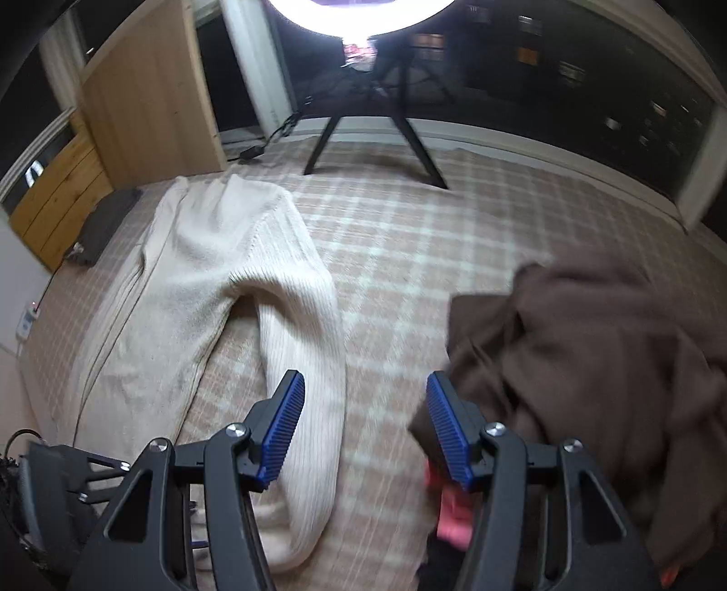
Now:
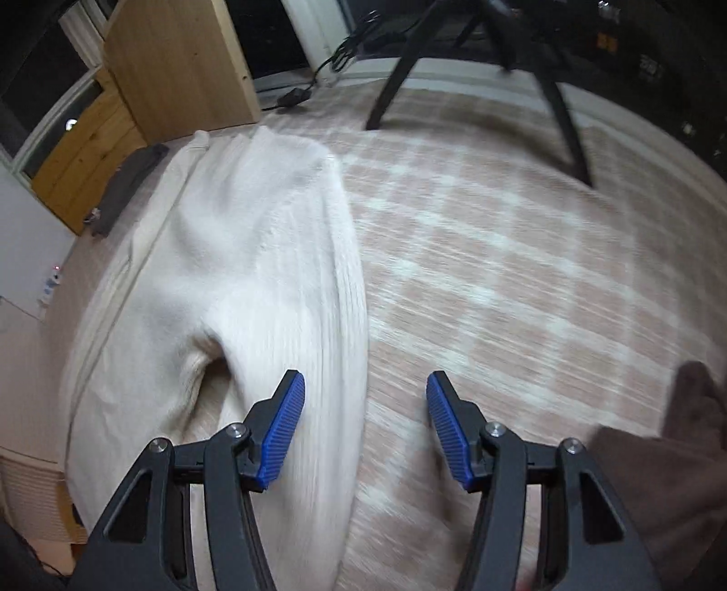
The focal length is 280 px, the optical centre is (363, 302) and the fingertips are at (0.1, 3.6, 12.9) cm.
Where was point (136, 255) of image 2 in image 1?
[148, 264]
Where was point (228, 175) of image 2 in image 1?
[215, 207]
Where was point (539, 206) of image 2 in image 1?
[409, 205]
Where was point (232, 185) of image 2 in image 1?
[221, 213]
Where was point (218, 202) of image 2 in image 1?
[212, 223]
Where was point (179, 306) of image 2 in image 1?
[191, 293]
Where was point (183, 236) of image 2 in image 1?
[186, 247]
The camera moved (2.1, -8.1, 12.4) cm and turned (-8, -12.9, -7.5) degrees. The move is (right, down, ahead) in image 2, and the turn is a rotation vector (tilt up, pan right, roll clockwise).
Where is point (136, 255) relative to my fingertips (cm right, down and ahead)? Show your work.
In image 1: (148, 264)
Lens distortion: significant, but it mostly cancels in the depth
With the camera's turn undone = (148, 264) rotated by (8, 12.9, 7.5) degrees = (238, 209)
Disparity in x = 238 - 136 = 102 px
Pixels from centre = 238 - 363 = -125 px
Depth = (focal length * move right - pixels from centre * move ahead) / disparity = (280 * 2.1 - (-125) * 12.4) / 102 = (588 - (-1550)) / 102 = 2138 / 102 = 21.0 cm
Right of the camera ~ -22.9 cm
Down from the camera ~ -4.7 cm
From the fingertips = (right, down, depth) - fingertips = (-22.9, -4.7, 21.0) - (0.1, 3.6, 12.9) = (-23.0, -8.3, 8.1) cm
If I closed now, would that point be between the fingertips? no
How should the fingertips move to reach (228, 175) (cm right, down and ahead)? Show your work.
In image 1: (215, 207)
Lens distortion: too large to triangulate
Depth by eye ~ 21.9 cm
Right of the camera ~ -12.6 cm
Down from the camera ~ -11.8 cm
From the fingertips = (right, down, depth) - fingertips = (-12.6, -11.8, 21.9) - (0.1, 3.6, 12.9) = (-12.7, -15.4, 9.0) cm
If I closed now, would that point be between the fingertips? no
